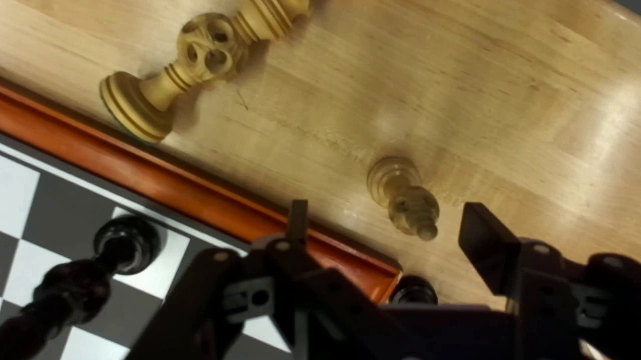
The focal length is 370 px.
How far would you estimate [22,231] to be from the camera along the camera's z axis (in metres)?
0.191

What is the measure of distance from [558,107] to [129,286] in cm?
24.8

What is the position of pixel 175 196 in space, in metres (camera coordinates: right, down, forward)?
(-0.075, 0.008, 0.188)

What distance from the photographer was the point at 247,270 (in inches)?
4.46

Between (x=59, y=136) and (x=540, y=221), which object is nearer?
(x=59, y=136)

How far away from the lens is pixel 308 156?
0.656 feet

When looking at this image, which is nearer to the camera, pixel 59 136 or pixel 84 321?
pixel 84 321

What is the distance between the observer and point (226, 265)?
107 mm

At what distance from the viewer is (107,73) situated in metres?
0.189

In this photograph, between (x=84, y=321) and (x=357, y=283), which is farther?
(x=357, y=283)

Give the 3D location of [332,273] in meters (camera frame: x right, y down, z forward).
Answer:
(0.003, 0.025, 0.098)

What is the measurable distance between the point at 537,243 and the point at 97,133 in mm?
200

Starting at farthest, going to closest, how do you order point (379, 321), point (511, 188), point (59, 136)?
point (511, 188)
point (59, 136)
point (379, 321)

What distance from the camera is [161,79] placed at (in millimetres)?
168

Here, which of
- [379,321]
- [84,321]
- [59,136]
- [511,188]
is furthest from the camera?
[511,188]

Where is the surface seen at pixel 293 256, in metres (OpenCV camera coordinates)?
(-0.009, 0.024, 0.114)

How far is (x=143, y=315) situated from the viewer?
0.203 m

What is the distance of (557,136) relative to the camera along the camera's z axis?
0.649 ft

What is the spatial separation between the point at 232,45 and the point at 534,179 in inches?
6.81

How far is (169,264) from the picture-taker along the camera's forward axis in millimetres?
195

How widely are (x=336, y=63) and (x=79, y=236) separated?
160 millimetres

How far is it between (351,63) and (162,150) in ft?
0.363

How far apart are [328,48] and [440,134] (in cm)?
7.5
